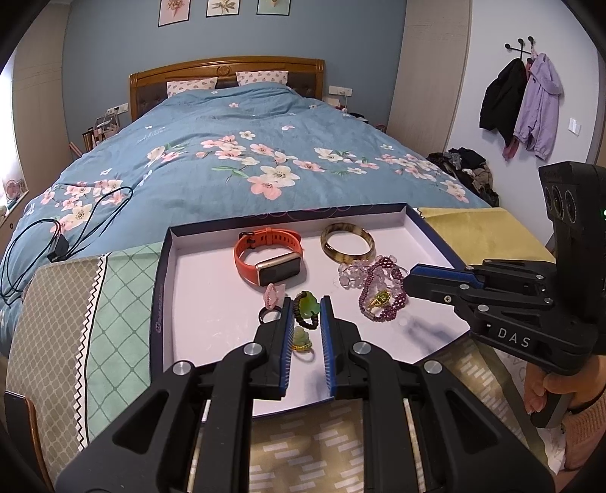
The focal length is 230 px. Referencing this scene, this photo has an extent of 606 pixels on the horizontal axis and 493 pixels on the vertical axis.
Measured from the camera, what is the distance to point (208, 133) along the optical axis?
0.672 meters

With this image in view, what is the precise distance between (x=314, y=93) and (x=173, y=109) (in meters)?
1.276

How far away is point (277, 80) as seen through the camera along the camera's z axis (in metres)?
1.567

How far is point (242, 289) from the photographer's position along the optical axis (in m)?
0.204

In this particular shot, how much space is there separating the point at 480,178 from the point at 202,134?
167.5 cm

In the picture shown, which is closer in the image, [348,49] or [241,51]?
[241,51]

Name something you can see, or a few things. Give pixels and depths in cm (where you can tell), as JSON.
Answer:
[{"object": "pink flower ring", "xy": [274, 294]}, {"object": "orange watch", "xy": [271, 256]}, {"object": "horn bangle", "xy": [349, 243]}, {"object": "black cable", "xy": [57, 243]}, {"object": "blue floral duvet", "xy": [242, 152], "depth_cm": 59.2}, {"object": "shallow white tray", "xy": [197, 303], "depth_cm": 18.6}]

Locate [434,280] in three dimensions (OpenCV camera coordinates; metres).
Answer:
(0.092, 0.026, 0.147)

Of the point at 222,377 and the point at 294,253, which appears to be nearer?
the point at 222,377

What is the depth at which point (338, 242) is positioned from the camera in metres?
0.268

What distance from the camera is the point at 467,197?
0.645 metres

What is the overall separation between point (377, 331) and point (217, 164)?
48.5 cm

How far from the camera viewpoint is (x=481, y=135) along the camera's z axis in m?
1.257

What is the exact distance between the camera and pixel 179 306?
0.180 metres

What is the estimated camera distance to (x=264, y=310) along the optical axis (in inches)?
7.45

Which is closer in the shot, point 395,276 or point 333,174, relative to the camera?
point 395,276

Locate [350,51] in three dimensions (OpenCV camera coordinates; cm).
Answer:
(44.8, -191.1, 169.5)

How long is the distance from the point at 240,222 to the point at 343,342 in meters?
0.184
